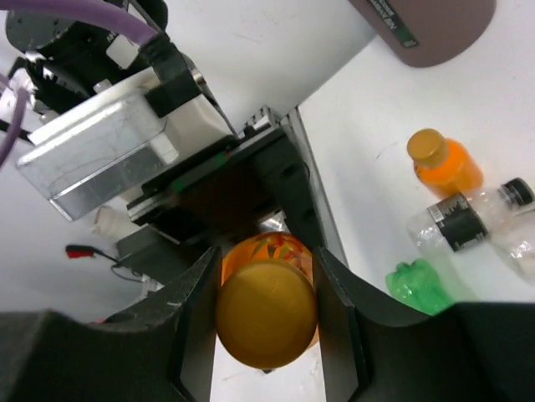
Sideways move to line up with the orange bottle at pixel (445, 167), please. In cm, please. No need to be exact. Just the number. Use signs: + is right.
20
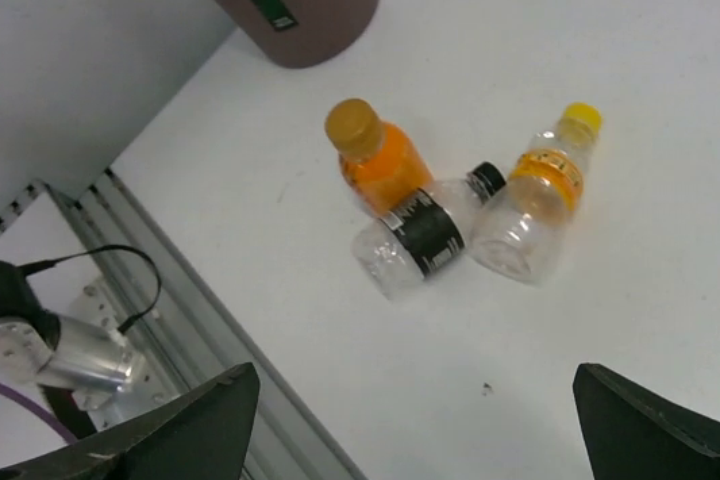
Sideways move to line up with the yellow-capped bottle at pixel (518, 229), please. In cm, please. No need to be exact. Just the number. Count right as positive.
7
